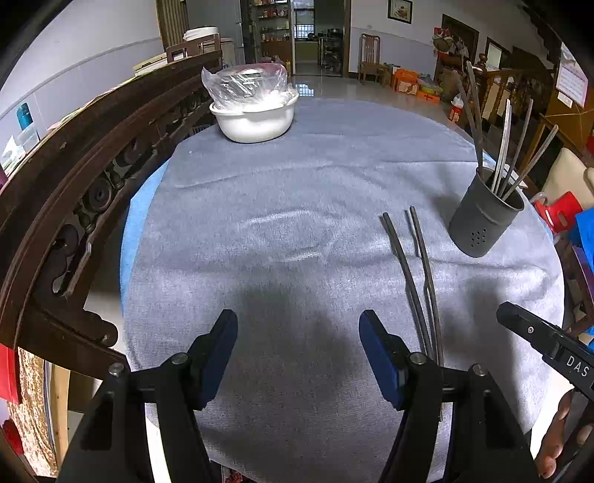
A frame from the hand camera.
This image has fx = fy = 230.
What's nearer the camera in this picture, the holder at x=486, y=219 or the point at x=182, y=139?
The holder at x=486, y=219.

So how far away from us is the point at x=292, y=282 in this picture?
About 23.8cm.

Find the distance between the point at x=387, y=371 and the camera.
About 7.5cm.

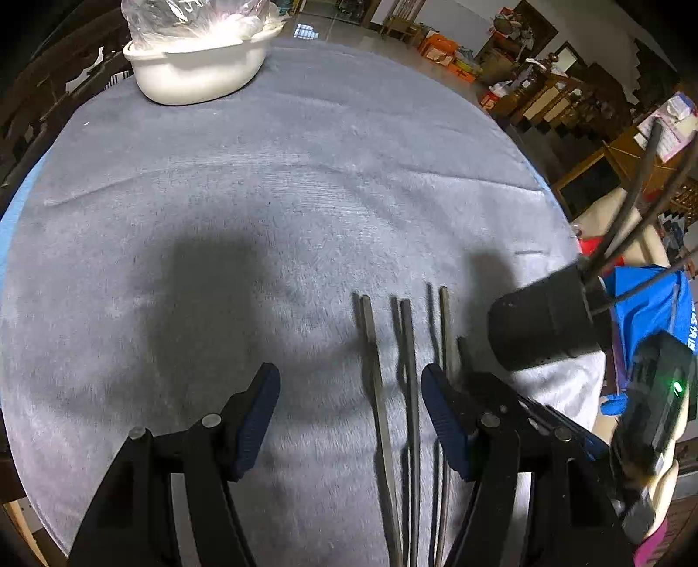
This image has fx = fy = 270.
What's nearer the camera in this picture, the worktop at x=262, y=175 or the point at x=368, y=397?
The point at x=368, y=397.

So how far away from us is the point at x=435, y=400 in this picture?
About 9.9cm.

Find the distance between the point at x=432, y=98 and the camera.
About 37.1cm.

